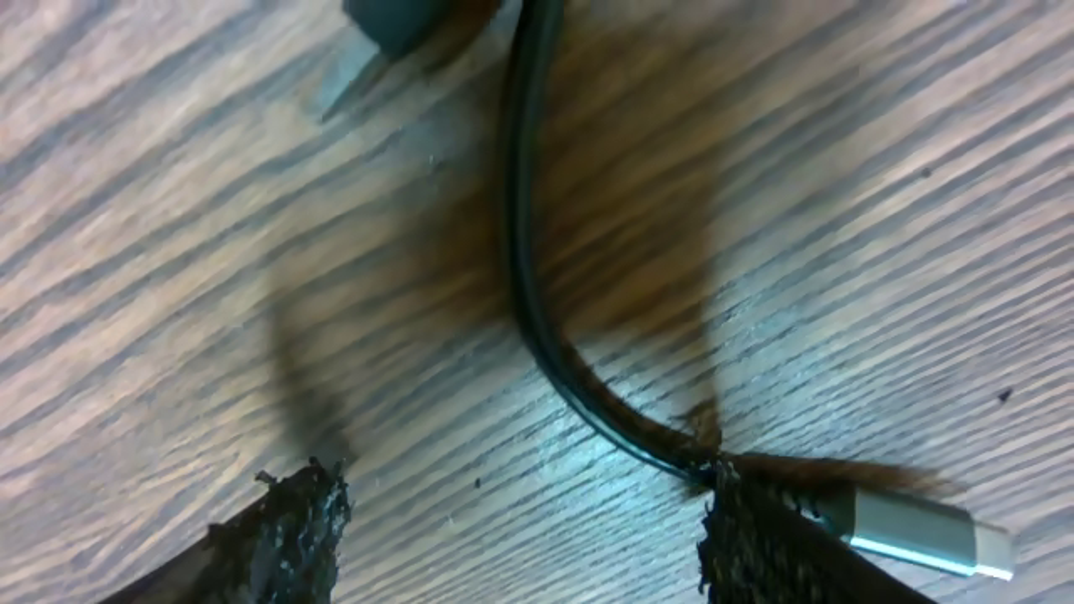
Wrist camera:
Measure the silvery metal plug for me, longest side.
1.6 inches
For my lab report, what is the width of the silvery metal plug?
0.5 inches
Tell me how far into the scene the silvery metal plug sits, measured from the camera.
3.8 inches
